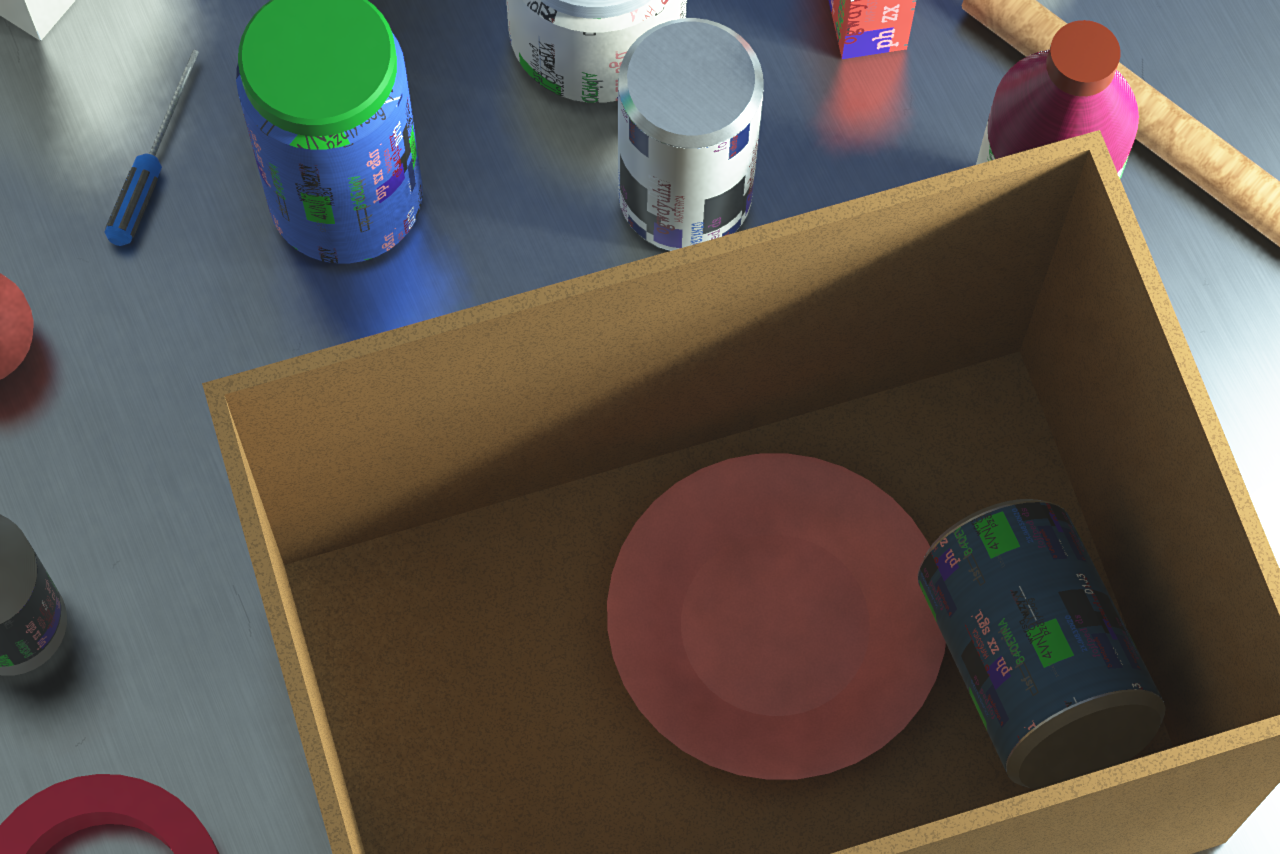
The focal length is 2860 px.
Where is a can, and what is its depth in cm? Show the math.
Location: (688, 132)
Edge pixels: (618, 134), (758, 134)
Span in the image = 758 - 618 = 140 px
Physical span ≈ 6.4 cm
Distance from the camera = focal length × physical span / span in the image = 2860 × 6.4 / 140 = 130.7 cm
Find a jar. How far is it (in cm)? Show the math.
Location: (330, 126)
Edge pixels: (251, 140), (411, 116)
Span in the image = √((411 - 251)² + (140 - 116)²) = 162 px
Physical span ≈ 7.3 cm
Distance from the camera = focal length × physical span / span in the image = 2860 × 7.3 / 162 = 128.9 cm
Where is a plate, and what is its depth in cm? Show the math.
Location: (774, 616)
Edge pixels: (746, 456), (800, 778)
Span in the image = √((800 - 746)² + (778 - 456)²) = 326 px
Physical span ≈ 15.4 cm
Distance from the camera = focal length × physical span / span in the image = 2860 × 15.4 / 326 = 135.1 cm
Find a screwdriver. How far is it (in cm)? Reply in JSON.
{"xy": [142, 178], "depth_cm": 139.1}
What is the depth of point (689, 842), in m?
1.288
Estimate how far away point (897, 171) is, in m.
1.412
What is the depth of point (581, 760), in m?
1.301
